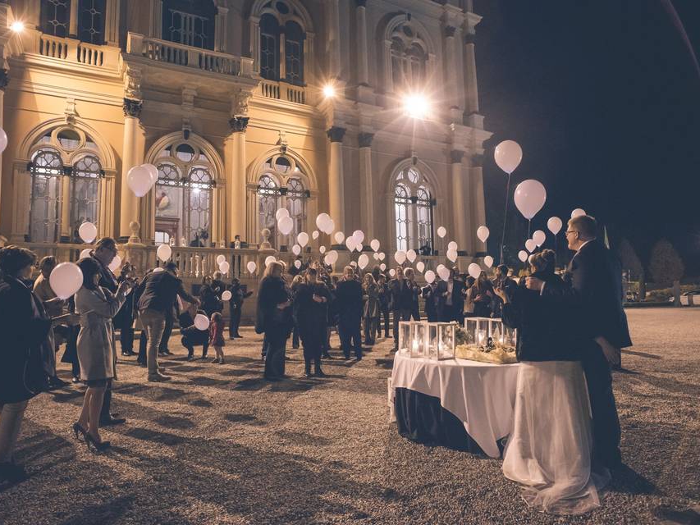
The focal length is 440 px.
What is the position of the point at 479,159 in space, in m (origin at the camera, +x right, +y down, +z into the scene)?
(6.25, -4.98, 21.32)

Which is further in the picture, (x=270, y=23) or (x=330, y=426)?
(x=270, y=23)

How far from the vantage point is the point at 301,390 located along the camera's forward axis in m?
6.17

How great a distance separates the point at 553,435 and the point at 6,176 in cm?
1596

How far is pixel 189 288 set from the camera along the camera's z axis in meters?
13.8

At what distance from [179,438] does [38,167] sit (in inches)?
529

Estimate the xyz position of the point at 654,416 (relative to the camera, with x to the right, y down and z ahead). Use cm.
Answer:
(325, 164, 473)

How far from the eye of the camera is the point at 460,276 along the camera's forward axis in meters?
10.8

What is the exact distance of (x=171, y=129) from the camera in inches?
605

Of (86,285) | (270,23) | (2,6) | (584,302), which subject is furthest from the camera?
(270,23)

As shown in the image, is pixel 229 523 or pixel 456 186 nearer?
pixel 229 523

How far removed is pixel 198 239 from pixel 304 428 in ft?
40.8

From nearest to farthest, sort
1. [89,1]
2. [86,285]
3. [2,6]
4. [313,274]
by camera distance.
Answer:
1. [86,285]
2. [313,274]
3. [2,6]
4. [89,1]

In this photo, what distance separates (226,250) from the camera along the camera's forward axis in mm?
14613

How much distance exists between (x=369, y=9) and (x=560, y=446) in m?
20.8

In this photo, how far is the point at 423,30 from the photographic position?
2093 centimetres

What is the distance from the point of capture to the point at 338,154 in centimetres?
1789

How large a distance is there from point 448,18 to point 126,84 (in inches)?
601

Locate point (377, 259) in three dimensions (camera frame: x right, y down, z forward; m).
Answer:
(1.12, -0.12, 17.84)

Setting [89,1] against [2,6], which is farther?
[89,1]

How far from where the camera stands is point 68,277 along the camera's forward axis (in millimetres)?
3705

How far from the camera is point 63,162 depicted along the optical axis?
45.9 ft

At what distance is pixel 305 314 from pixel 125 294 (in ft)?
11.7
